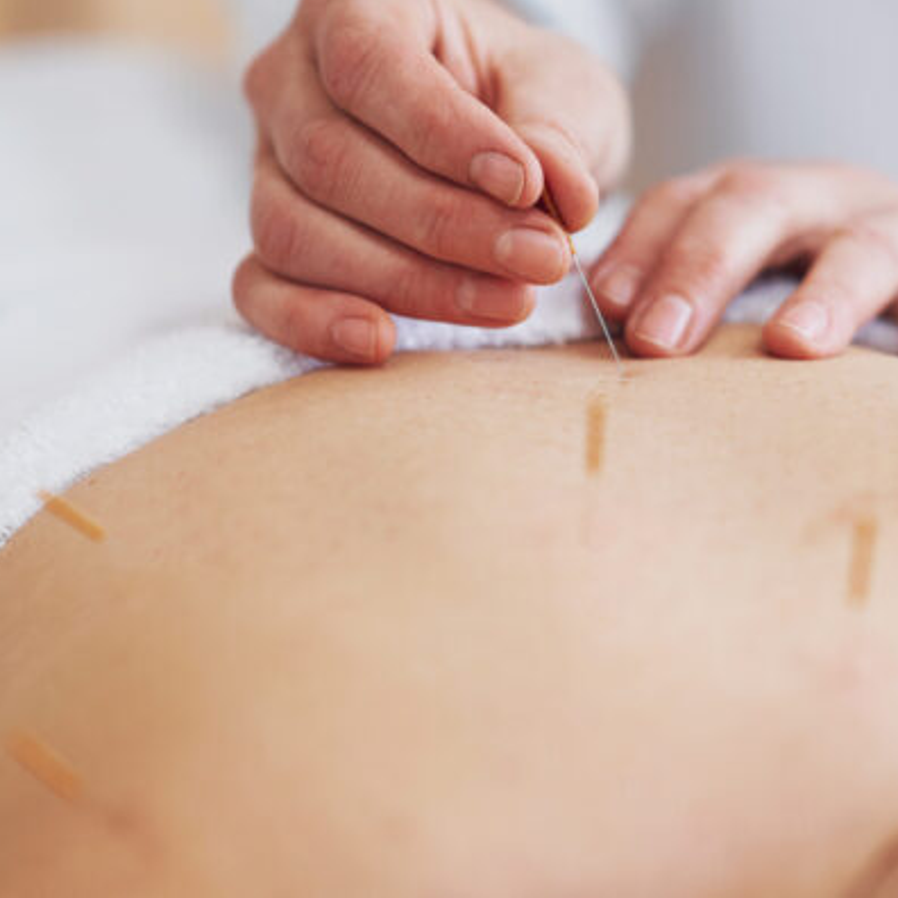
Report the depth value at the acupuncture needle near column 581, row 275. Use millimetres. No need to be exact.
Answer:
525 mm
